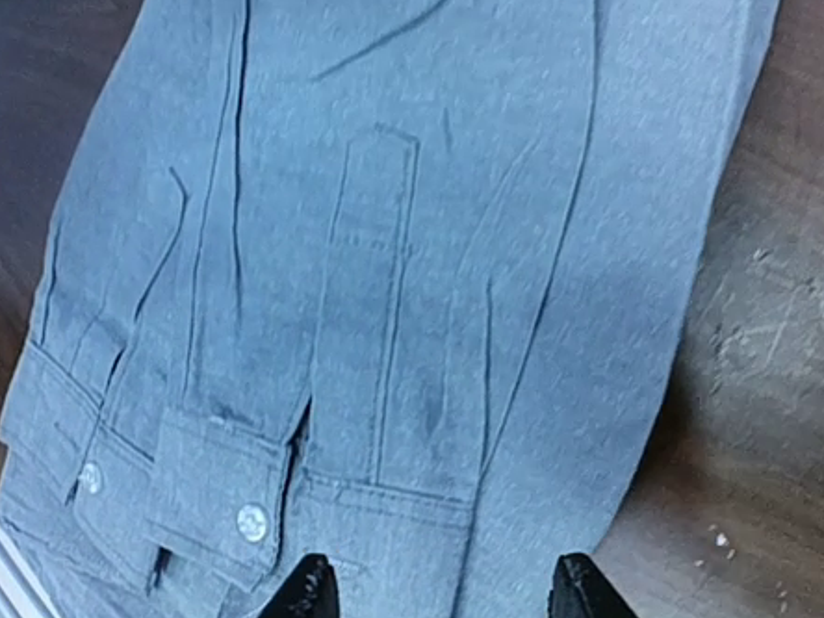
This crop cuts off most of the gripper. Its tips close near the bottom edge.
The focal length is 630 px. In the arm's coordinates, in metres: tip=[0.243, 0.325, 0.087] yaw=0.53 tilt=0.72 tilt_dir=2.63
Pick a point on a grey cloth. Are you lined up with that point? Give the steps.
Grey cloth: pixel (377, 232)
Where the gripper would land if lowered vertically: (544, 510)
Gap right in the picture ≈ -0.047 m
Gap up in the picture ≈ 0.076 m
Picture right, in the arm's axes = (cos(yaw), sin(yaw)) = (cos(0.53), sin(0.53)) = (0.863, 0.506)
Picture up, in the arm's axes = (-sin(yaw), cos(yaw)) = (-0.506, 0.863)
Move = gap right × picture right + gap up × picture up = -0.047 × (0.863, 0.506) + 0.076 × (-0.506, 0.863) = (-0.079, 0.042) m
New position = tip + move = (0.243, 0.325) + (-0.079, 0.042) = (0.164, 0.367) m
Distance to move = √((-0.079)² + 0.042²) = 0.089 m
Lined up (within 0.02 m)? 0.089 ≥ 0.02, so no
